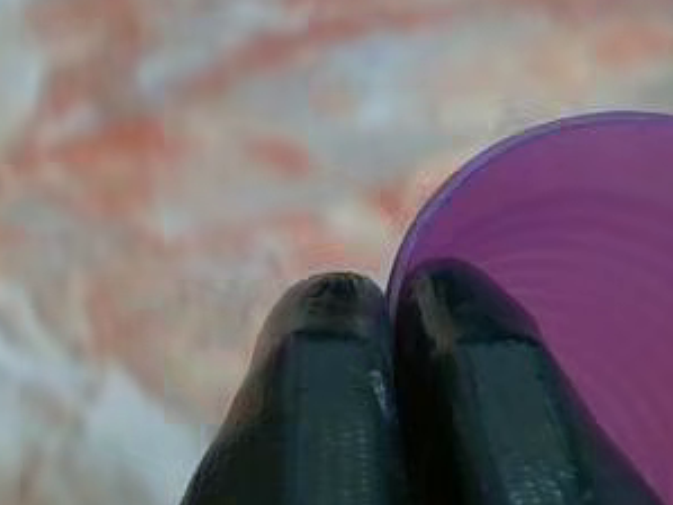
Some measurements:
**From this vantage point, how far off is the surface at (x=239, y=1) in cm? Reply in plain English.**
About 44.0 centimetres from the camera.

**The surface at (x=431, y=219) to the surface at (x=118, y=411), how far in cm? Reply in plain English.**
That's roughly 16.4 centimetres.

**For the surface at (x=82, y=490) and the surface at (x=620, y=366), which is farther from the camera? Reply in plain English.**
That would be the surface at (x=82, y=490).

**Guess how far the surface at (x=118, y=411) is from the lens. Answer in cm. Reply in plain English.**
Approximately 25.6 centimetres.

